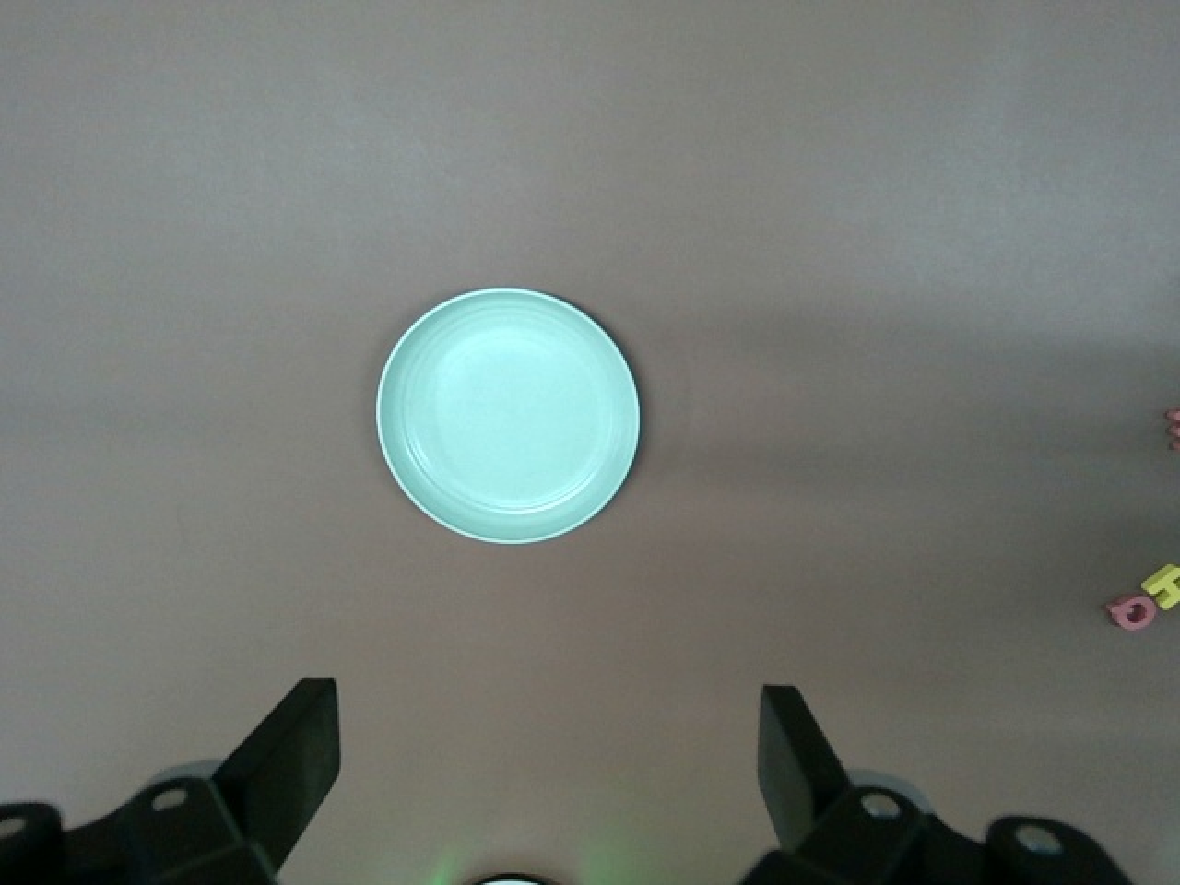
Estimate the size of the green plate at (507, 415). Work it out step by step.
Real size ≈ 20.0 cm
Edge pixels: (377, 416), (640, 416)
Apparent size = 640 - 377 = 263 px
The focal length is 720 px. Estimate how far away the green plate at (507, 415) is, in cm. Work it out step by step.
Depth = focal length × real size / apparent size = 720 × 20.0 / 263 = 54.8 cm
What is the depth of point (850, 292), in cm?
54.3
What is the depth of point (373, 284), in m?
0.54
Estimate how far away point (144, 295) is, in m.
0.54
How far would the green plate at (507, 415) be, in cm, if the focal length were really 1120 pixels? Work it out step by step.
Depth = focal length × real size / apparent size = 1120 × 20.0 / 263 = 85.2 cm
